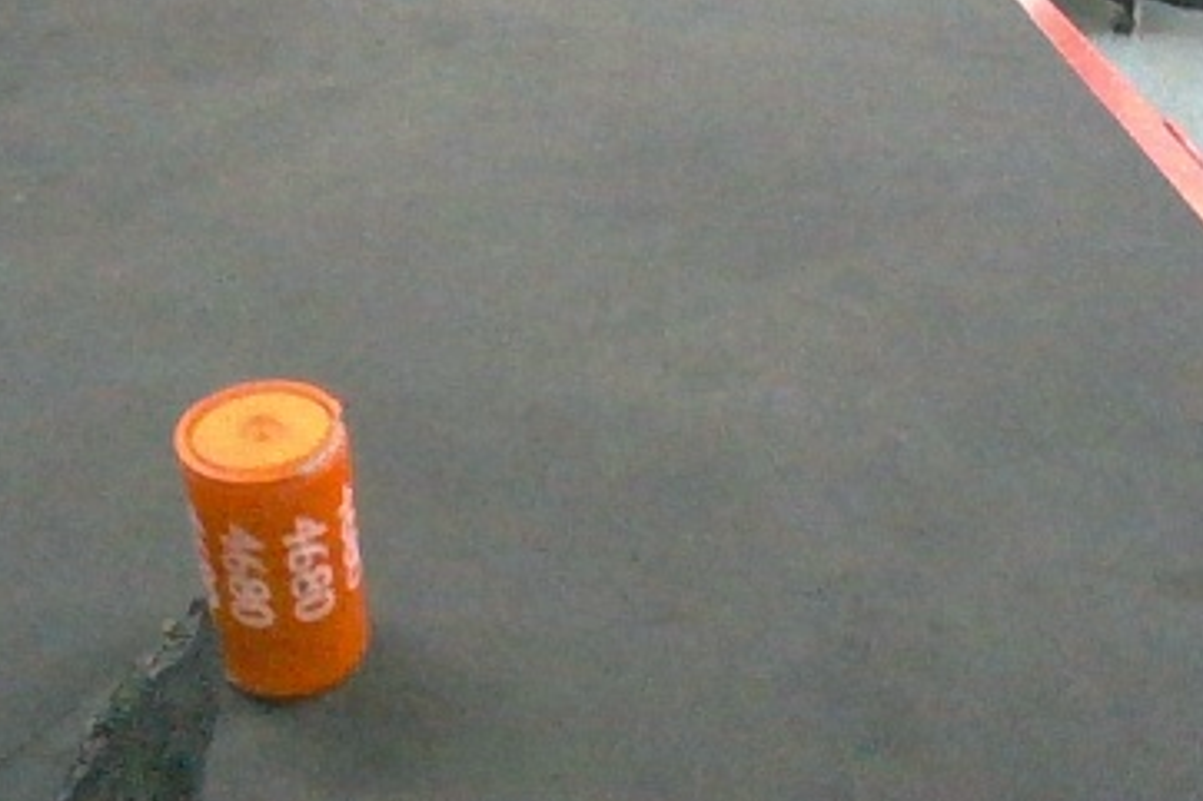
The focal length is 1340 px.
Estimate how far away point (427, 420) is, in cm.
51.3
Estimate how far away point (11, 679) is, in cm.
38.9
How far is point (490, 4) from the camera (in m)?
1.027
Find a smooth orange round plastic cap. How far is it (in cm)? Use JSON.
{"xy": [260, 430], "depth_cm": 35.8}
